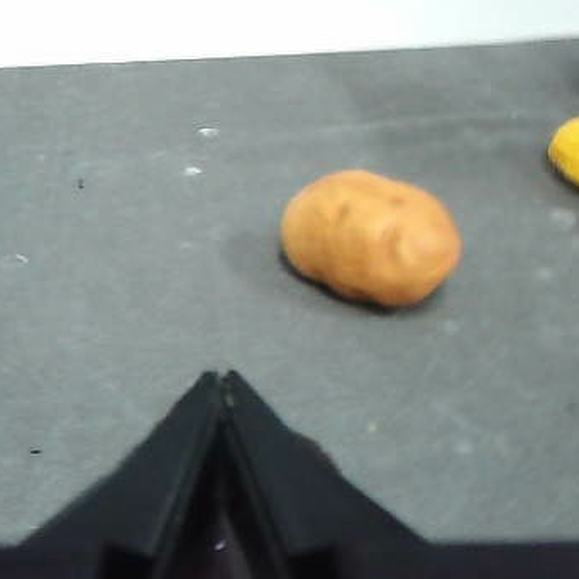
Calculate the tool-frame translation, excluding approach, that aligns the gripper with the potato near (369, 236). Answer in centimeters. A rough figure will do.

Right 7 cm / down 5 cm

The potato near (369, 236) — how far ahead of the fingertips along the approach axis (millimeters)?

221 mm

